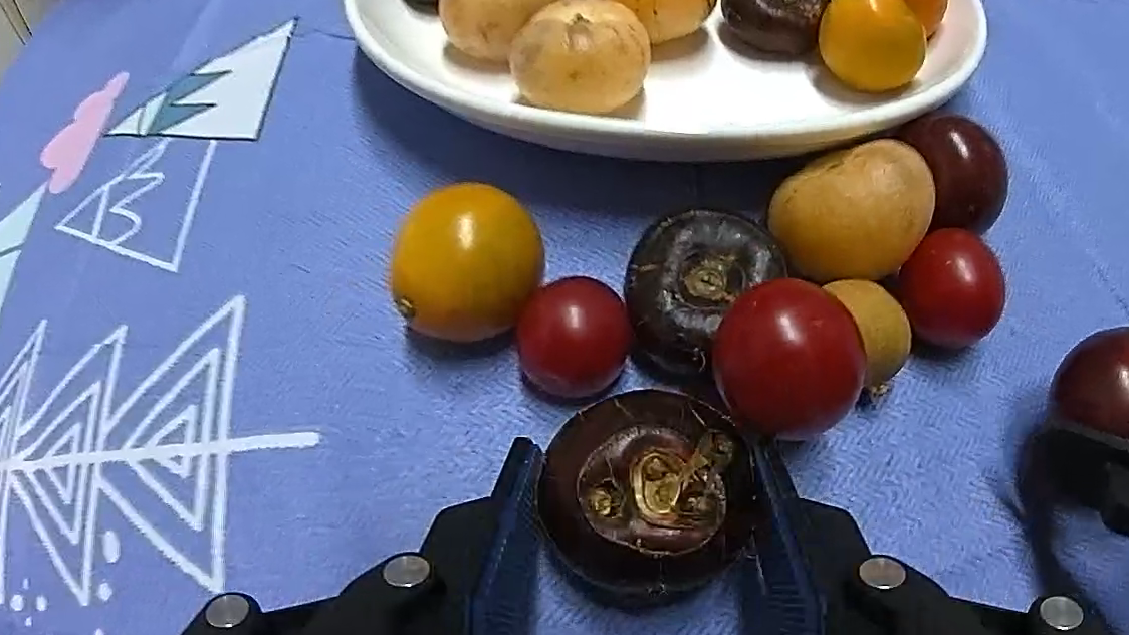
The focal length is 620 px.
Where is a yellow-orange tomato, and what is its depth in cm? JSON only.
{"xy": [466, 260], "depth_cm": 13.3}
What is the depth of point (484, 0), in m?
0.180
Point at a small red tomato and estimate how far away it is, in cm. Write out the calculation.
Pixel: (572, 336)
Edge pixels: (553, 398), (593, 278)
Span in the image = √((593 − 553)² + (398 − 278)²) = 126 px
True span ≈ 2.9 cm
Distance from the camera = focal length × true span ÷ span in the image = 620 × 2.9 ÷ 126 = 14.3 cm
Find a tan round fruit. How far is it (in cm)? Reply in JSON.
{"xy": [851, 210], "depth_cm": 14.0}
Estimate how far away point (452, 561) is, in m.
0.083
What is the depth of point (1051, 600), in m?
0.065
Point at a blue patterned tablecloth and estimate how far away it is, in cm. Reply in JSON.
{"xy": [143, 319], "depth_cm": 15.4}
